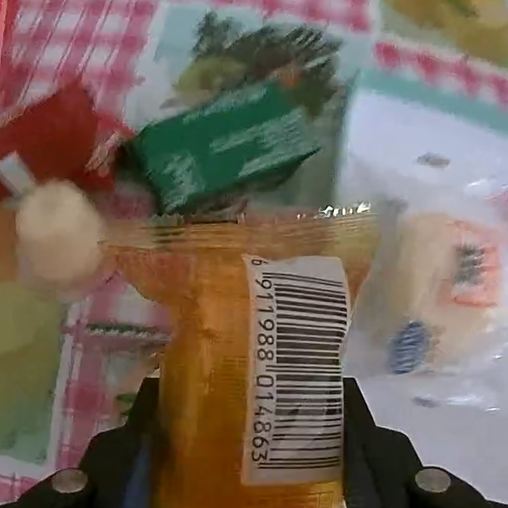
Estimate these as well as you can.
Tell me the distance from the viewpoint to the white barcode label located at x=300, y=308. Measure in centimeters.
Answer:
10.4 centimeters
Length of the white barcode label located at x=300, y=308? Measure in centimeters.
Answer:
5.0 centimeters
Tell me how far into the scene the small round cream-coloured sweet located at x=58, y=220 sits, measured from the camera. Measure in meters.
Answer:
0.157 meters
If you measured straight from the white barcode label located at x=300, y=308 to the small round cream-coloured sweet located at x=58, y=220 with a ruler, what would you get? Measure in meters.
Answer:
0.097 meters
